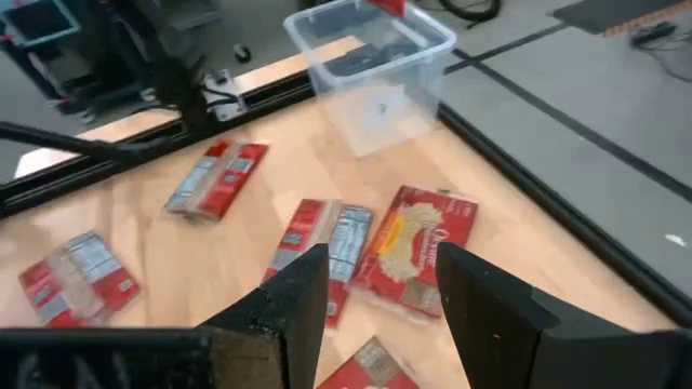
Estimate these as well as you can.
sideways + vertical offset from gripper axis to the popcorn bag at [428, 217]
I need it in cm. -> 9.0 right and 12.2 down
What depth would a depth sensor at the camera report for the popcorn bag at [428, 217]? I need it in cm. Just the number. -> 43.6
